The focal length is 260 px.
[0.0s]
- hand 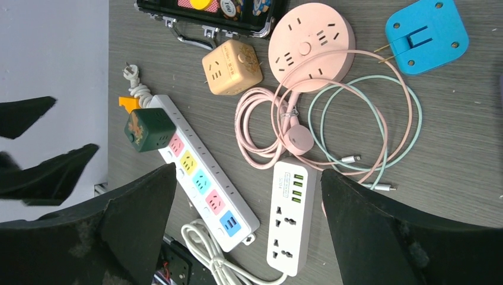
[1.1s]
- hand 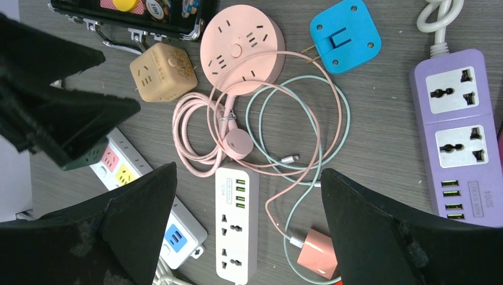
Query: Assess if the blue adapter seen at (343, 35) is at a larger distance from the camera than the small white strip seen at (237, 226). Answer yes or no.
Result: no
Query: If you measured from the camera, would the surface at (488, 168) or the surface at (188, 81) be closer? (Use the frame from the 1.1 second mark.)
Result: the surface at (488, 168)
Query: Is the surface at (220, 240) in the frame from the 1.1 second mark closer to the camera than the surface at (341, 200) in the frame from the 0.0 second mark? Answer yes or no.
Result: no
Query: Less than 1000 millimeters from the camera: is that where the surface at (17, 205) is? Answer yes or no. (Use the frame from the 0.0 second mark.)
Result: yes
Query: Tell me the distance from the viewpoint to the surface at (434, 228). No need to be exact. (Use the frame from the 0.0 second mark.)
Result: approximately 61 millimeters
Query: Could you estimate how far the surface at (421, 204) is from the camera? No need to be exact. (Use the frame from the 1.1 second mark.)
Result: approximately 266 millimeters
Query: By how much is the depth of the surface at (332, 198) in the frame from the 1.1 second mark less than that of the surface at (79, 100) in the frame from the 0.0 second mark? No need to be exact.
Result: 519 millimeters
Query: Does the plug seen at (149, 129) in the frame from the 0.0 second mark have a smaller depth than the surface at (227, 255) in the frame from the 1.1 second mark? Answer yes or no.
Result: no
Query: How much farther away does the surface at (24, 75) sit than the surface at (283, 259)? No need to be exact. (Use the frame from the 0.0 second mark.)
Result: approximately 189 millimeters
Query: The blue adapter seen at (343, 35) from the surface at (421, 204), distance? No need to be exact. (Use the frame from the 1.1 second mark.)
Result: approximately 192 millimeters
